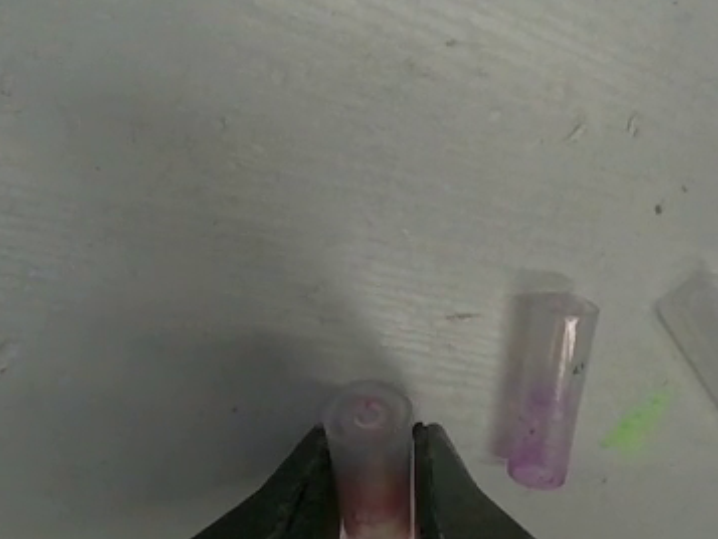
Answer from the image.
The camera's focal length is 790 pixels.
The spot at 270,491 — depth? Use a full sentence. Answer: In camera coordinates, the spot at 270,491 has a depth of 10.6 cm.
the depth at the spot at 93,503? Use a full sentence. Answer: The spot at 93,503 has a depth from the camera of 14.4 cm.
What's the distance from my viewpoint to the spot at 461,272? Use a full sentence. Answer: The estimated depth of the spot at 461,272 from the camera is 14.7 cm.
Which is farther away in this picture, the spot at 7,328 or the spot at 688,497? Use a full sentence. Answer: Comparing the spot at 688,497 and the spot at 7,328, the more distant object is the spot at 688,497.
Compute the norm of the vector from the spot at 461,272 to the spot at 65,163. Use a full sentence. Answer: The spot at 461,272 and the spot at 65,163 are 7.0 cm apart.
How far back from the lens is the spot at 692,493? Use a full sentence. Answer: From where the picture was taken, the spot at 692,493 is about 17.8 cm away.
